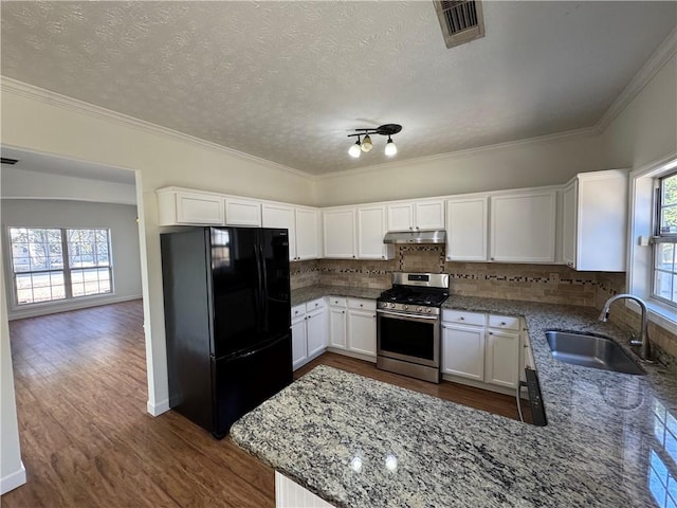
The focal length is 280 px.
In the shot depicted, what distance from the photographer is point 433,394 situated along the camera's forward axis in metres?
2.94

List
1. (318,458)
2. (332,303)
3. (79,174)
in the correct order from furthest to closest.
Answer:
1. (79,174)
2. (332,303)
3. (318,458)

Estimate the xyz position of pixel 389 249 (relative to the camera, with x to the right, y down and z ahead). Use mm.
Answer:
(714, -66, 3881)

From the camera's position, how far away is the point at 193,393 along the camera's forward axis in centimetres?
251

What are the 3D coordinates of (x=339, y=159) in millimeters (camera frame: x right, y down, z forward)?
(7, -1276, 3756)

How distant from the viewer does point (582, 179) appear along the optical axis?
7.30ft

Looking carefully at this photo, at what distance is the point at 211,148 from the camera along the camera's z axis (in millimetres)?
3115

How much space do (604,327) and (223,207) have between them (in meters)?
3.56

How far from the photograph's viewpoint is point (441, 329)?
3154 mm

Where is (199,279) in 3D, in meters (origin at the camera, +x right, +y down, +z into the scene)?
(-1.17, 0.22, 2.35)

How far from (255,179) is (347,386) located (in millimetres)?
3066

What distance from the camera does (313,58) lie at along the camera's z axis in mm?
1658

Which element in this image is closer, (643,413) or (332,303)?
(643,413)

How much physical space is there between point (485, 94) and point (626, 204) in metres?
1.33

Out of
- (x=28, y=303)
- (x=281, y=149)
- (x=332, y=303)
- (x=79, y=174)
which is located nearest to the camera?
(x=281, y=149)

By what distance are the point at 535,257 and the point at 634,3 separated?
2140 millimetres

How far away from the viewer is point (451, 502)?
719 millimetres

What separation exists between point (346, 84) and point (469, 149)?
215 centimetres

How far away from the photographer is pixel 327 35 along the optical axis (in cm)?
148

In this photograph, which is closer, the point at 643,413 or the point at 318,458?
the point at 318,458

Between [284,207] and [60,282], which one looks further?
[60,282]

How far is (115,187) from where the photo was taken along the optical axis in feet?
18.2

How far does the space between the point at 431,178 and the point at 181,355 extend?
354 cm
